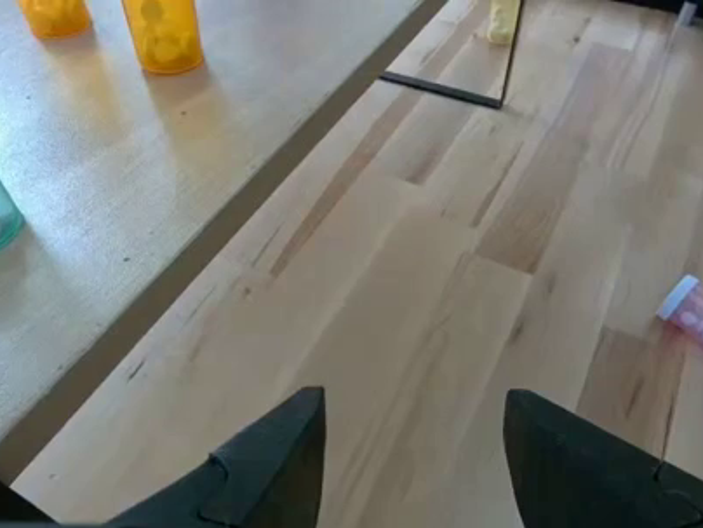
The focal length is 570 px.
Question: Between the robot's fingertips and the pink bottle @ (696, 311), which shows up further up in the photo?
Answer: the pink bottle @ (696, 311)

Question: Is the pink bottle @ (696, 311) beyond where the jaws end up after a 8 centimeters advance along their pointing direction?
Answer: yes

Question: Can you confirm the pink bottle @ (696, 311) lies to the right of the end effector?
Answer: yes

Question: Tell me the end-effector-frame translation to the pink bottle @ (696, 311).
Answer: right 15.8 centimeters; down 4.1 centimeters; forward 18.0 centimeters

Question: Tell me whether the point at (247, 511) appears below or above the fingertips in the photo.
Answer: below

